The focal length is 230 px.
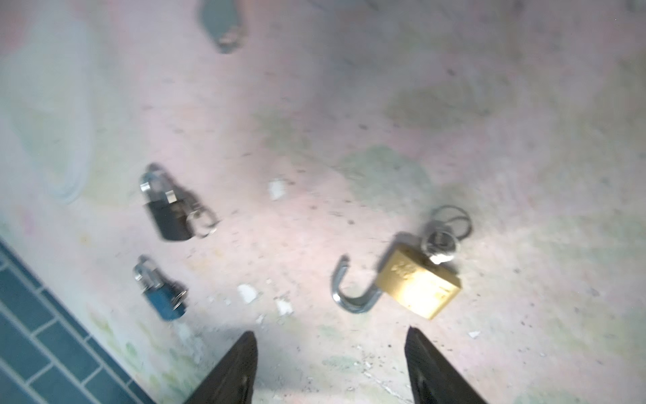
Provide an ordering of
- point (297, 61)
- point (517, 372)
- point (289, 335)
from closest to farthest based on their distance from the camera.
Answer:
point (297, 61)
point (517, 372)
point (289, 335)

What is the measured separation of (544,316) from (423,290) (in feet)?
0.188

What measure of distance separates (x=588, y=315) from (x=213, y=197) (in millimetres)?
212

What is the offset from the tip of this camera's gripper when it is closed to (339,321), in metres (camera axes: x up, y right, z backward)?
(-0.024, 0.009, -0.070)

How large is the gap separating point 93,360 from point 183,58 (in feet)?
2.120

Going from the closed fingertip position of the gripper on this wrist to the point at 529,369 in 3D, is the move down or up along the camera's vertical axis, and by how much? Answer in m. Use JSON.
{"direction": "down", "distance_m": 0.031}

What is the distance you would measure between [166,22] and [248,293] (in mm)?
173

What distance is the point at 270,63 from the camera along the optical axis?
0.353 ft

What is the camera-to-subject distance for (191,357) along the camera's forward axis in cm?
29.4

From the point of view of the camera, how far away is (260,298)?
18.7 cm

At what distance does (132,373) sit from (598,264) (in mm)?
669

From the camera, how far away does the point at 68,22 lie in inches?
5.54

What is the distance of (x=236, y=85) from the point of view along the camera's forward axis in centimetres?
11.8

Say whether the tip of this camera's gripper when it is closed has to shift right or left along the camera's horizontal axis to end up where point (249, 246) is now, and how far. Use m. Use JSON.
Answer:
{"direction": "left", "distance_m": 0.056}

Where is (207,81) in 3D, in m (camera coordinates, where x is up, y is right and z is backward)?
(0.066, -0.066, -0.124)

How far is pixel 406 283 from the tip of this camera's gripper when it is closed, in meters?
0.051

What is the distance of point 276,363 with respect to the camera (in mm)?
221

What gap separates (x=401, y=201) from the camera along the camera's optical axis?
0.368ft

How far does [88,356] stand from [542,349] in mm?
728

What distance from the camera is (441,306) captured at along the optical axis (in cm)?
11.9

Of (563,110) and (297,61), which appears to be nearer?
(563,110)

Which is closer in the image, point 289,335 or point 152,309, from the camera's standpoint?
point 289,335

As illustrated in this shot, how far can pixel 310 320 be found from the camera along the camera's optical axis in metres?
0.176

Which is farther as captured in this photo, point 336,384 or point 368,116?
point 336,384

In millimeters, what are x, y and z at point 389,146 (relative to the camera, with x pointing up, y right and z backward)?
(28, 28, -104)

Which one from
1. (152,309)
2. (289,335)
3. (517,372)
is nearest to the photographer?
(517,372)

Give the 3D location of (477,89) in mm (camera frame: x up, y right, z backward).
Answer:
(43, 55, -85)
